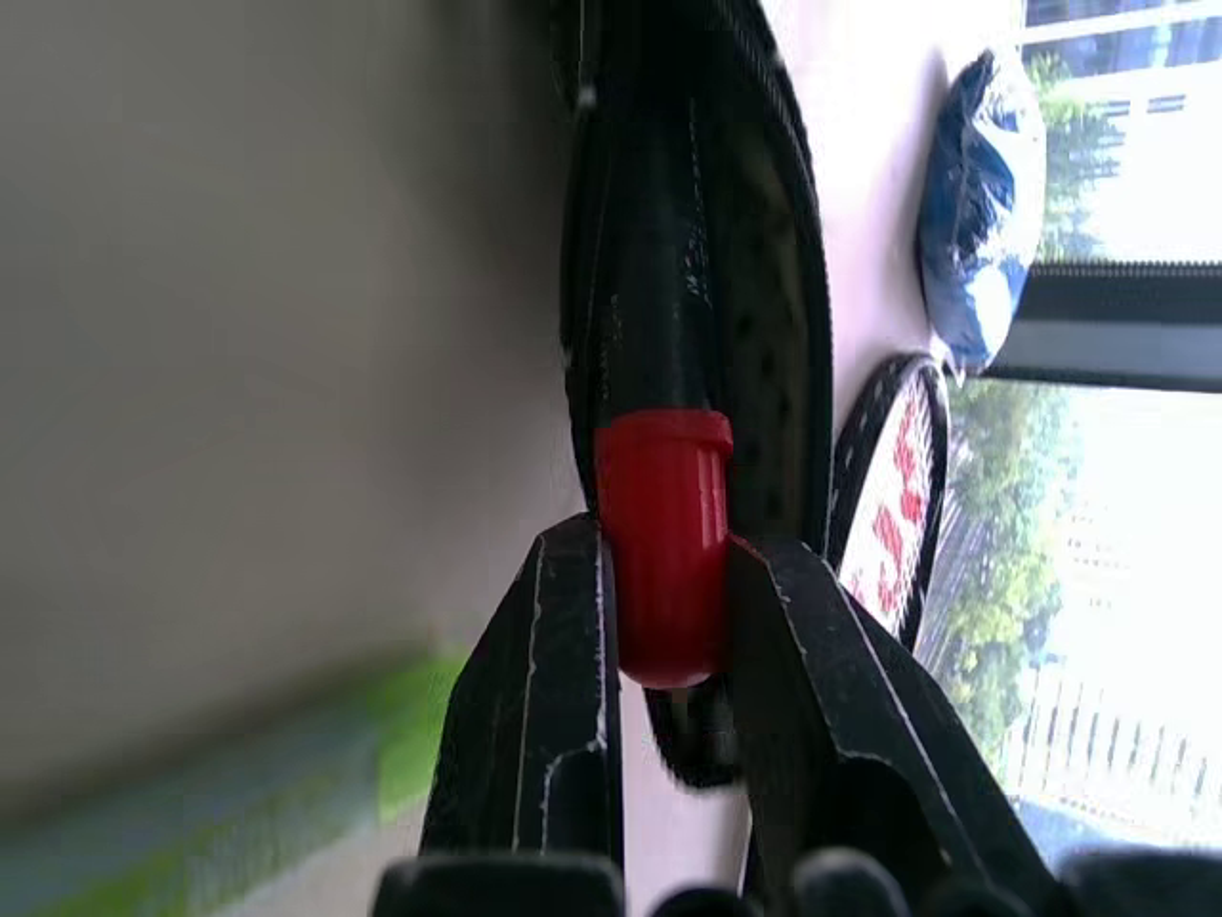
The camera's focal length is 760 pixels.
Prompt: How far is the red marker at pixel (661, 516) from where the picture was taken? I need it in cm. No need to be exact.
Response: Roughly 9 cm from the viewpoint.

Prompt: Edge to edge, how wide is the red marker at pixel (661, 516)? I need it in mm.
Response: My estimate is 16 mm.

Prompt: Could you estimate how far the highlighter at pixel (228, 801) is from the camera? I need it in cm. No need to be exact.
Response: The camera is 11 cm from the highlighter at pixel (228, 801).

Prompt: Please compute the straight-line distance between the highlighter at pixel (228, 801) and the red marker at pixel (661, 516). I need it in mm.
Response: Somewhere around 79 mm.

